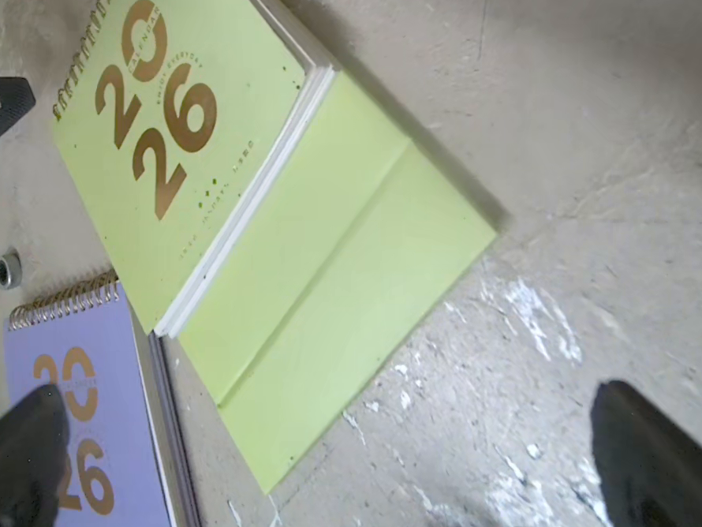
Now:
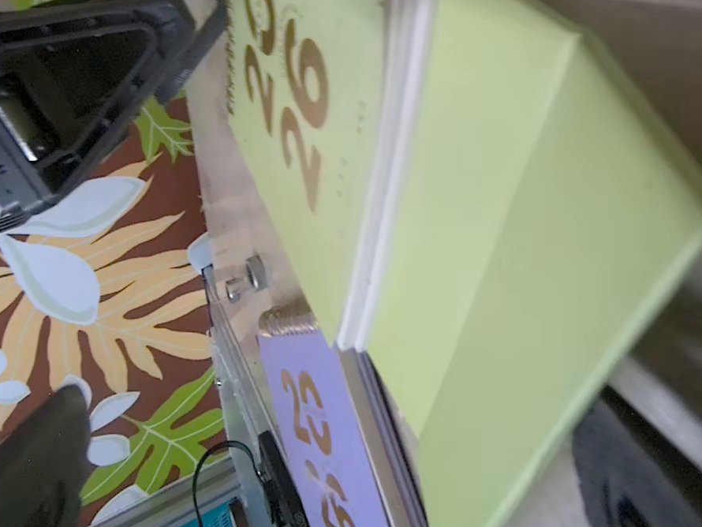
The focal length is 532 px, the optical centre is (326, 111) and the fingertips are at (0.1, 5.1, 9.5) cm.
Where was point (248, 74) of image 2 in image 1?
[101, 89]
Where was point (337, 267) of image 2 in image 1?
[177, 264]
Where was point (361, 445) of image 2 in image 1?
[142, 405]
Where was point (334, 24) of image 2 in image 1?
[240, 84]
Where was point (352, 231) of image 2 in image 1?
[206, 236]
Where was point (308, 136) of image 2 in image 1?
[175, 156]
